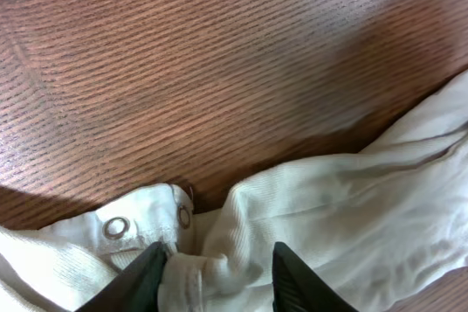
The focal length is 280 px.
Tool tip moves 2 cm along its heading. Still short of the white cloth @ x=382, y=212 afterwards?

yep

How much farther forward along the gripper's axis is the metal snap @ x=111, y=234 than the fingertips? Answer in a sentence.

It's 1.8 cm.

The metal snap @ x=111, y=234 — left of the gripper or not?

yep

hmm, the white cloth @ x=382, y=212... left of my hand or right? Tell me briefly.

The white cloth @ x=382, y=212? right.

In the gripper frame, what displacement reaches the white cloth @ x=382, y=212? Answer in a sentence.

Move the gripper 8.6 cm right, 2.0 cm down and 5.0 cm forward.

